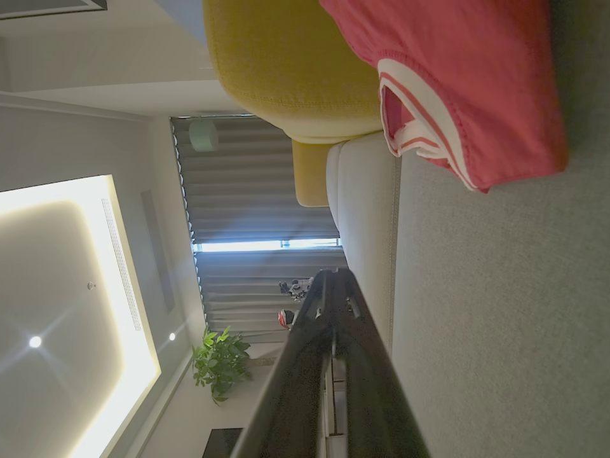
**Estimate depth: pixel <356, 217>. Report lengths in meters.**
0.942 meters

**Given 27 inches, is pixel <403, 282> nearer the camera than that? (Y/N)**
Y

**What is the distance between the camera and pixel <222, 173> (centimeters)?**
392.2 centimeters

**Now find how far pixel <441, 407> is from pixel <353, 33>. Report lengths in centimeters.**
31.3 centimeters

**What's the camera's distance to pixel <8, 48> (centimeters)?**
181.9 centimeters

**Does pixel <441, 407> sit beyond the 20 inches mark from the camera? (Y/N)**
N

